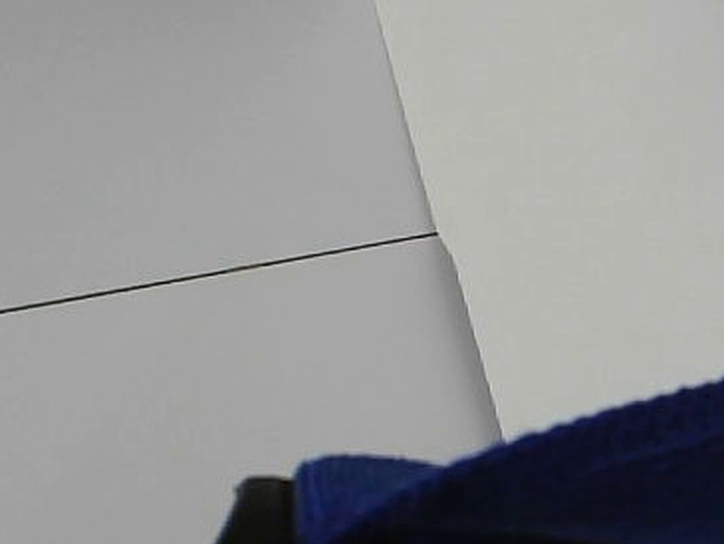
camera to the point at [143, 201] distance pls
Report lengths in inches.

44.2 in

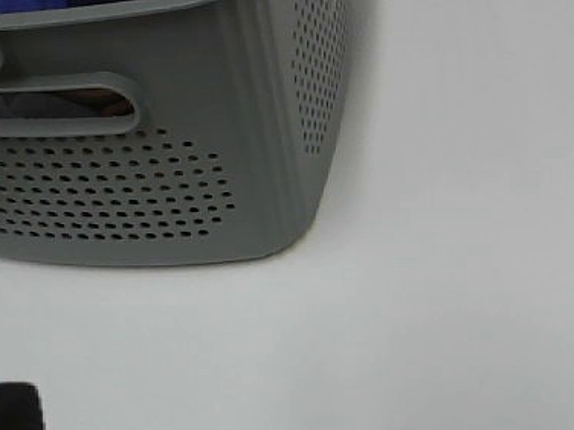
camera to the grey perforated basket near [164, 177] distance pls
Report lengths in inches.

15.8 in

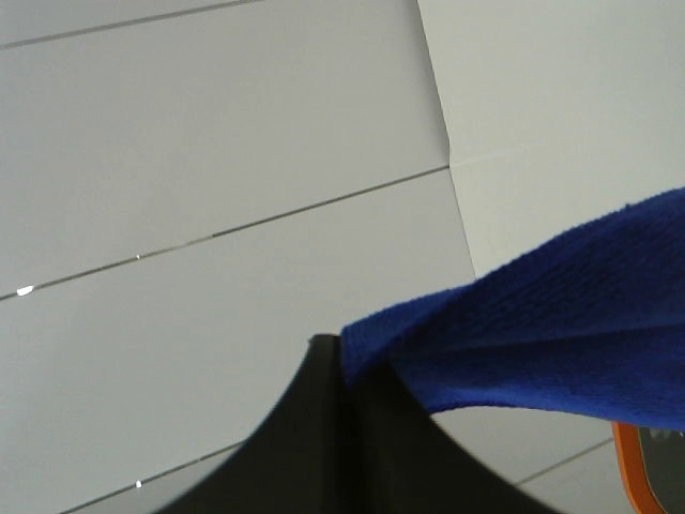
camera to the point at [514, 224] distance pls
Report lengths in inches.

37.1 in

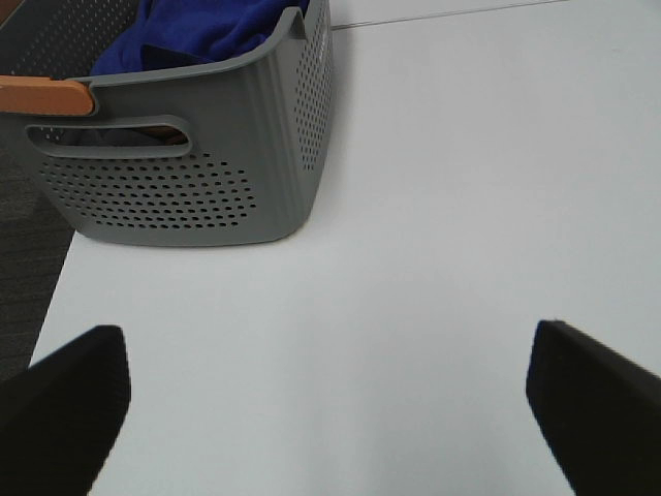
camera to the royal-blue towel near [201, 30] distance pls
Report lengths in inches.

21.8 in

